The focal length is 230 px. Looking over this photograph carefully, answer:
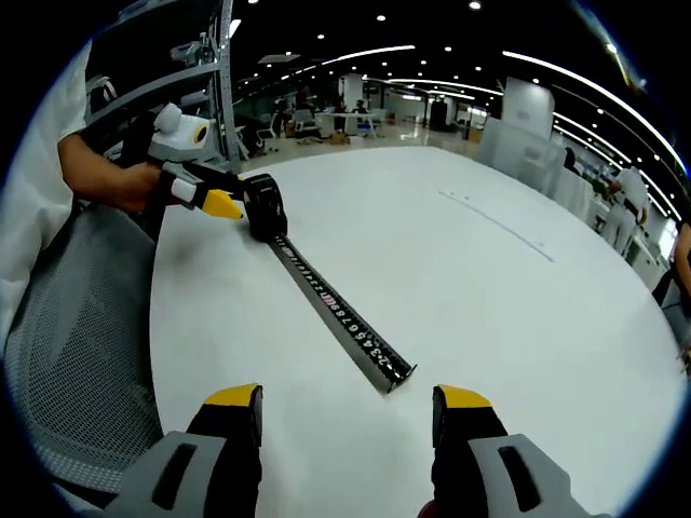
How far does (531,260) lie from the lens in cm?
26.7

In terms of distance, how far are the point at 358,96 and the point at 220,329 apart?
6.425 meters

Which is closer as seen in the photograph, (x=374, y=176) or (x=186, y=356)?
(x=186, y=356)

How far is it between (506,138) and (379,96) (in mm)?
5549

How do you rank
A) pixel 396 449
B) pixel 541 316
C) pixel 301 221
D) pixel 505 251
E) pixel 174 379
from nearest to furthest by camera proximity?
pixel 396 449, pixel 174 379, pixel 541 316, pixel 505 251, pixel 301 221

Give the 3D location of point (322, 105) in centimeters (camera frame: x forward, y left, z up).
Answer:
(451.6, 66.5, 416.0)

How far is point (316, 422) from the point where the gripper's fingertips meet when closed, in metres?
0.054

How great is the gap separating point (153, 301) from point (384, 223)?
13.96 inches

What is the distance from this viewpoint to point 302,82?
160.77 inches

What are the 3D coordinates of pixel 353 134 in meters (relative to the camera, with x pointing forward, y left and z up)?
(4.258, -0.095, 2.980)

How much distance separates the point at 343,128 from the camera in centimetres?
413.6

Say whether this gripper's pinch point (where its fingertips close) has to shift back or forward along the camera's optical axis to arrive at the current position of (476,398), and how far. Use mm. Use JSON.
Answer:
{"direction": "back", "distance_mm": 50}

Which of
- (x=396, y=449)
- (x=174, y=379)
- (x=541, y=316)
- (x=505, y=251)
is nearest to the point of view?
(x=396, y=449)

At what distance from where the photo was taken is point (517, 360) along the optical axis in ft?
0.533

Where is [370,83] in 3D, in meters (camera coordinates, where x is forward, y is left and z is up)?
(4.392, -0.561, 4.912)

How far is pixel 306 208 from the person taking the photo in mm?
393

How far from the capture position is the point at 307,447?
0.123m

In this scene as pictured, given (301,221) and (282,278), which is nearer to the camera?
(282,278)

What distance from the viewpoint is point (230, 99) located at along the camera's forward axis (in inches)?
29.53

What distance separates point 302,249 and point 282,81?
239.85 inches

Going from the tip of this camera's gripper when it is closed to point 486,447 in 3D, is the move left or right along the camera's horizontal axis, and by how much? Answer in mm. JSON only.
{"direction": "right", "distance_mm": 39}

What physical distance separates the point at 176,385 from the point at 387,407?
0.600ft

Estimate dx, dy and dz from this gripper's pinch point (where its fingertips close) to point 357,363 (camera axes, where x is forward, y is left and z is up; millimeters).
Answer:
(48, -3, -10)

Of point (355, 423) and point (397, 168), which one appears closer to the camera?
point (355, 423)

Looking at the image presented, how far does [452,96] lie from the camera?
3.968 meters

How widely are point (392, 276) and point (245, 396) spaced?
0.632 feet

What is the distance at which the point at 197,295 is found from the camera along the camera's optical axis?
22.8 cm
